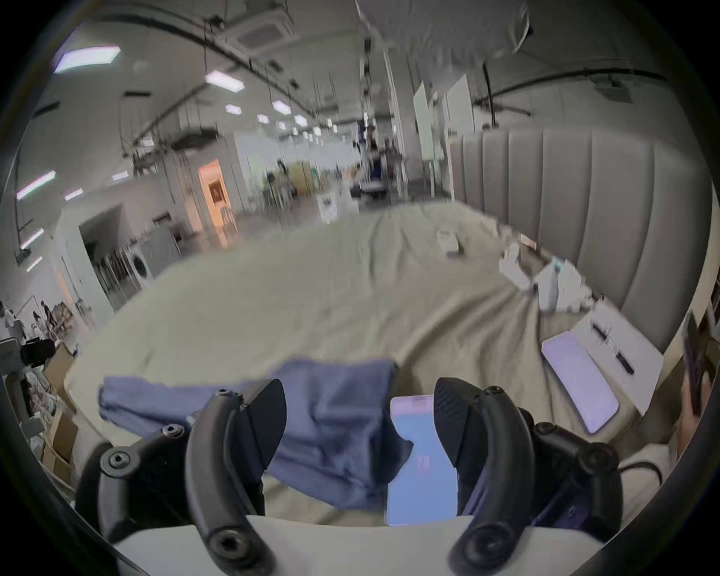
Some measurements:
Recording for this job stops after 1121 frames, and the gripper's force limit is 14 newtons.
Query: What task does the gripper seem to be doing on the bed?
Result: Handling or tidying items
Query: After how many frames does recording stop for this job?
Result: Recording stops after 1121 frames.
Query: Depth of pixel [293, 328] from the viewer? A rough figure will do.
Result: 382 millimeters
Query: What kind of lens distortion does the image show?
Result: Fisheye, with dark rounded corners
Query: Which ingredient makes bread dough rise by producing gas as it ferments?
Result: Yeast
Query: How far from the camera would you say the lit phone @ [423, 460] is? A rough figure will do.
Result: 164 millimeters
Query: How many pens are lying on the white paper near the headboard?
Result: One
